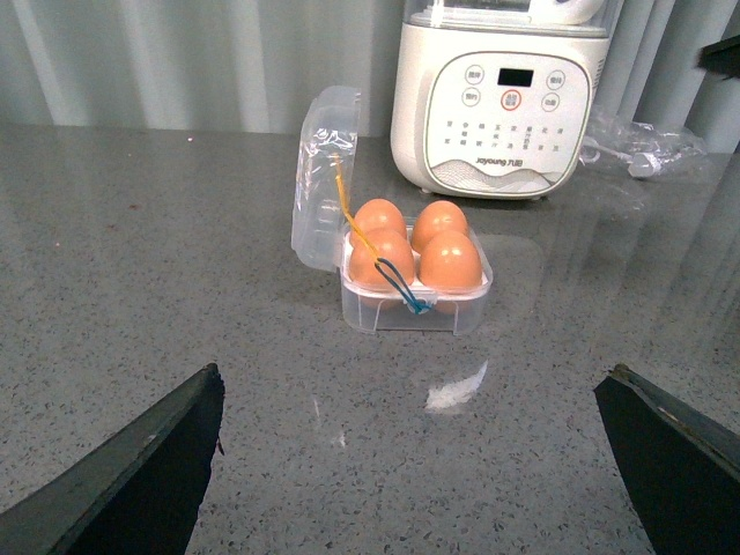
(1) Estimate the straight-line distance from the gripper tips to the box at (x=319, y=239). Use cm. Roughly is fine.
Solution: Approx. 19 centimeters
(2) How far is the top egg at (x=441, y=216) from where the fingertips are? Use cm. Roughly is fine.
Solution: Approx. 24 centimeters
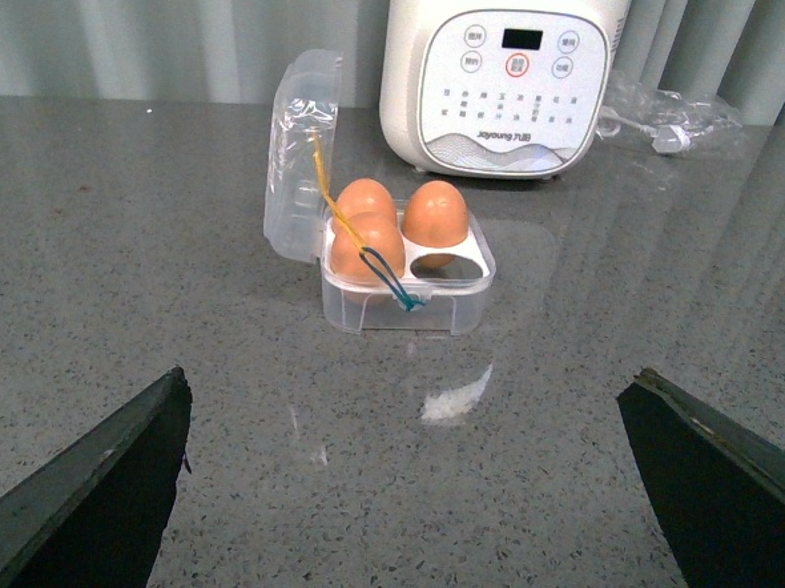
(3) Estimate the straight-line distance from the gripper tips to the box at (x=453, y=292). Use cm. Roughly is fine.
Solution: Approx. 20 centimeters
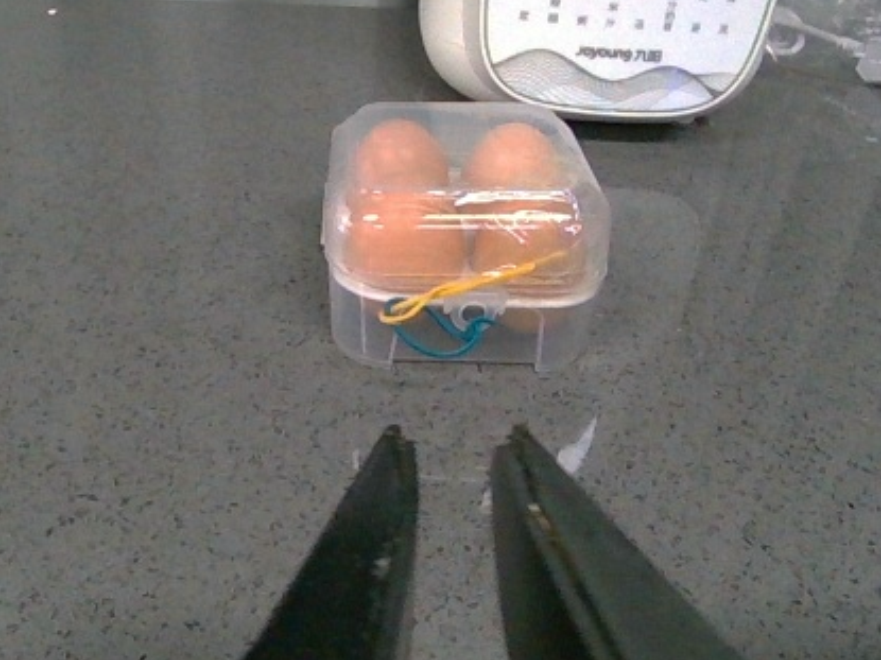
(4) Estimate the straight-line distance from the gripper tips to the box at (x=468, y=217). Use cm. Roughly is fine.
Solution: Approx. 19 centimeters
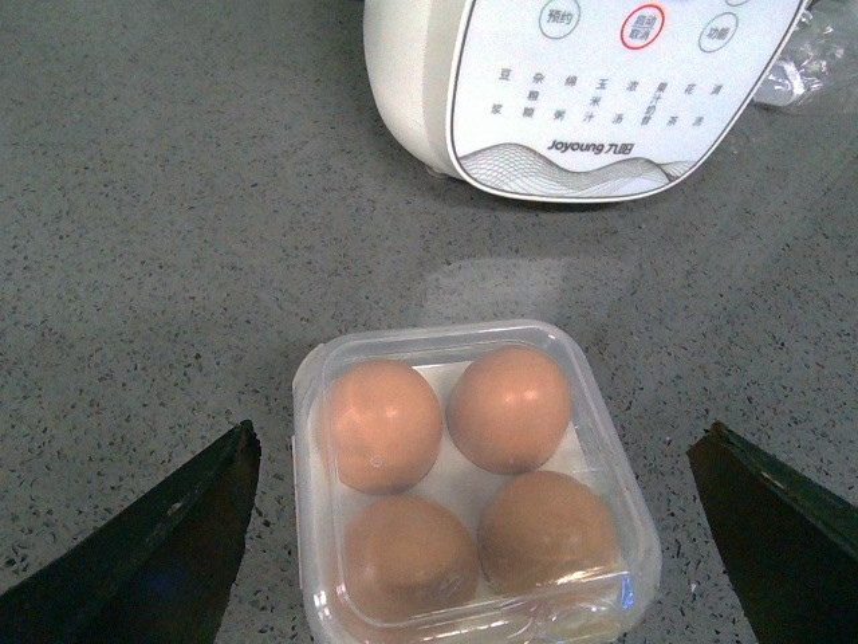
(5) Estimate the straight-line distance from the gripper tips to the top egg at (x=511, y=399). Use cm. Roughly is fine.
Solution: Approx. 7 centimeters
